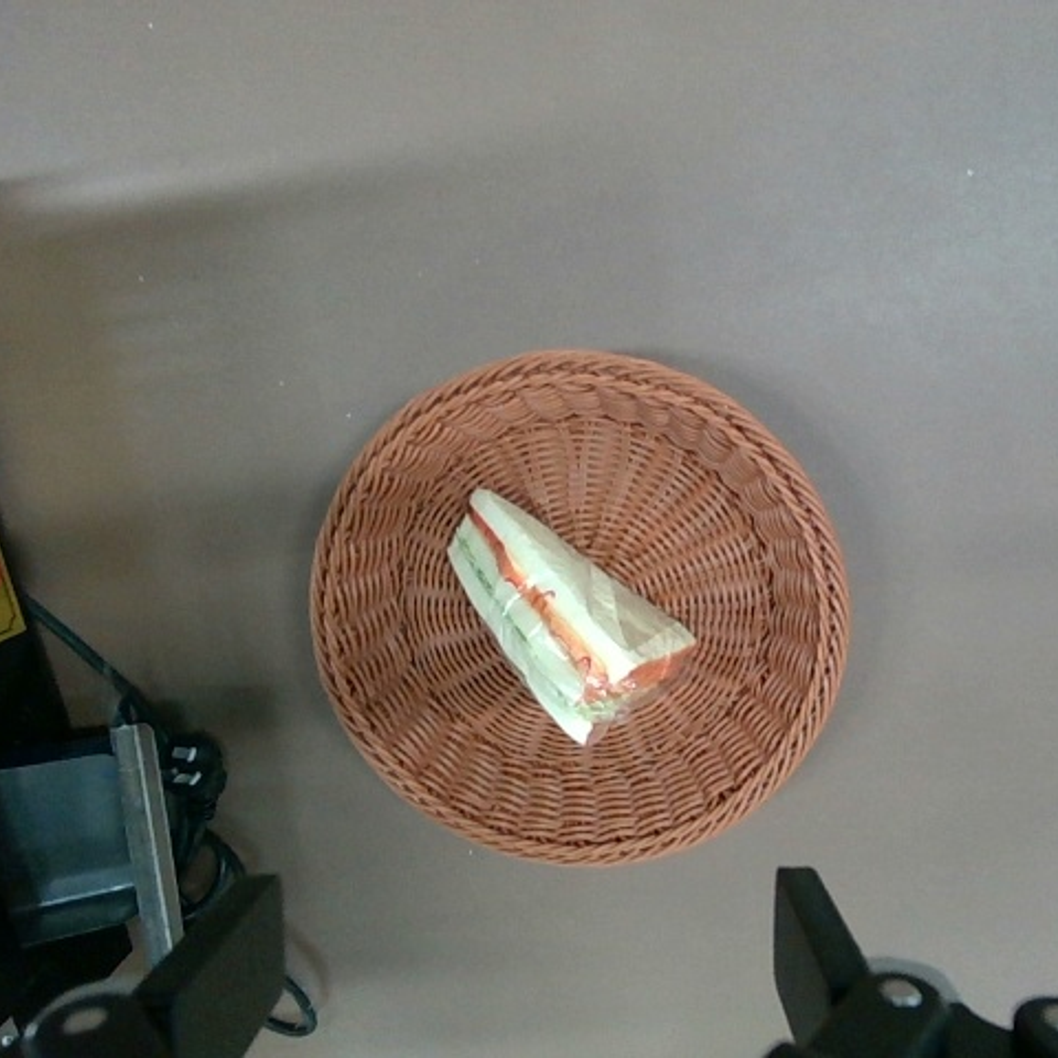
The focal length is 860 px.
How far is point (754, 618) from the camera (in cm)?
50.4
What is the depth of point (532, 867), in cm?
55.8
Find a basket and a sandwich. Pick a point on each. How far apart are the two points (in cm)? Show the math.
Basket: at (768, 662), depth ≈ 50.4 cm
Sandwich: at (565, 616), depth ≈ 41.3 cm
Gap across the image ≈ 11.6 cm
Depth gap = 50.4 − 41.3 = 9.1 cm
Straight-line distance = √(gap across the image² + depth gap²) = √(11.6² + 9.1²) = 14.7 cm
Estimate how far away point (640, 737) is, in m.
0.525
